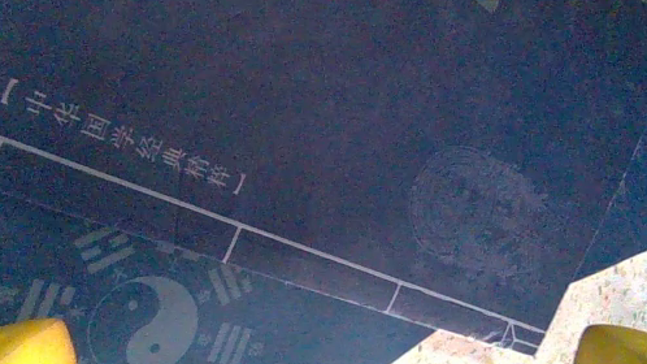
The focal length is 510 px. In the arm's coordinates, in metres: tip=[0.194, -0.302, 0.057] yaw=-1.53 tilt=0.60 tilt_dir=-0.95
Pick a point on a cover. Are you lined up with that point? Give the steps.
Cover: at (289, 74)
Where the gripper would land if lowered vertically: (251, 286)
Gap right in the image ≈ 0.006 m
Gap up in the image ≈ 0.051 m
Image right, in the arm's axes = (cos(yaw), sin(yaw)) = (cos(-1.53), sin(-1.53)) = (0.041, -0.999)
Image up, in the arm's axes = (-sin(yaw), cos(yaw)) = (0.999, 0.041)
Move = gap right * image right + gap up * image up = 0.006 * (0.041, -0.999) + 0.051 * (0.999, 0.041) = (0.051, -0.004) m
Target = tip + move = (0.194, -0.302) + (0.051, -0.004) = (0.245, -0.306) m
Length of the move = sqrt(0.051^2 + (-0.004)^2) = 0.051 m
Lined up (within 0.02 m)? 0.051 >= 0.02, so no
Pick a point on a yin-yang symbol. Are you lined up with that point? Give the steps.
Yin-yang symbol: at (152, 334)
Where the gripper would land if lowered vertically: (251, 286)
Gap right in the image ≈ -0.024 m
Gap up in the image ≈ -0.007 m
Image right, in the arm's axes = (cos(yaw), sin(yaw)) = (cos(-1.53), sin(-1.53)) = (0.041, -0.999)
Image up, in the arm's axes = (-sin(yaw), cos(yaw)) = (0.999, 0.041)
Move = gap right * image right + gap up * image up = -0.024 * (0.041, -0.999) + (-0.007) * (0.999, 0.041) = (-0.008, 0.024) m
Target = tip + move = (0.194, -0.302) + (-0.008, 0.024) = (0.186, -0.278) m
Length of the move = sqrt((-0.008)^2 + 0.024^2) = 0.025 m
Lined up (within 0.02 m)? 0.025 >= 0.02, so no
